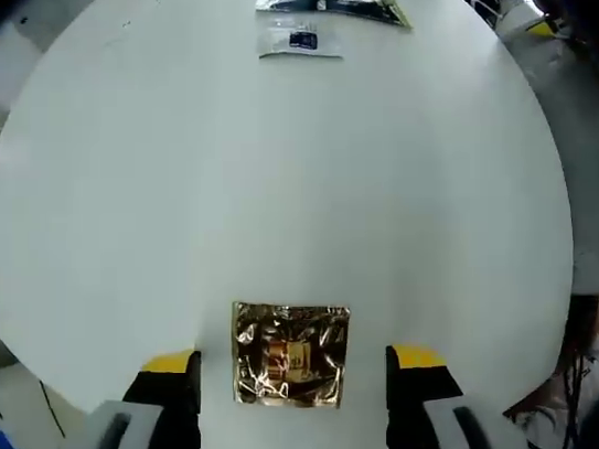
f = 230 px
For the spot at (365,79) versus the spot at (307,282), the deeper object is the spot at (365,79).
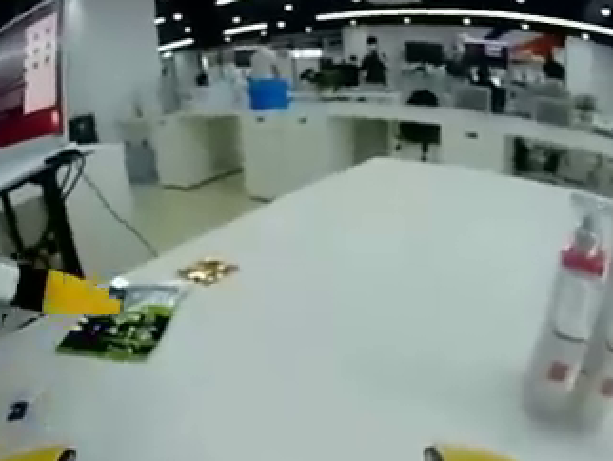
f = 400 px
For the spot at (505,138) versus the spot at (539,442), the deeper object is the spot at (505,138).
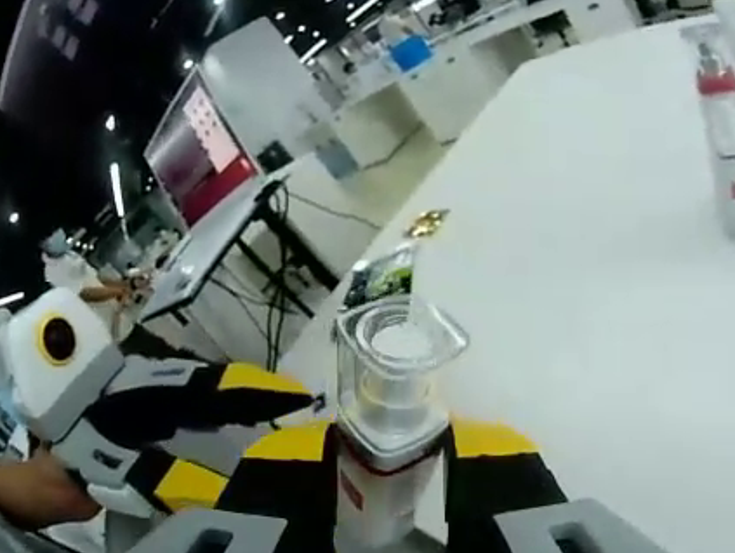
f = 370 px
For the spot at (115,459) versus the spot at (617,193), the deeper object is the spot at (617,193).
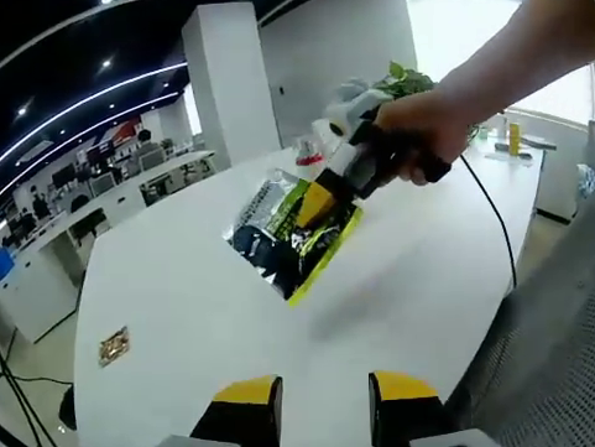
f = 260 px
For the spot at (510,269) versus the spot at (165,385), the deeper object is the spot at (510,269).
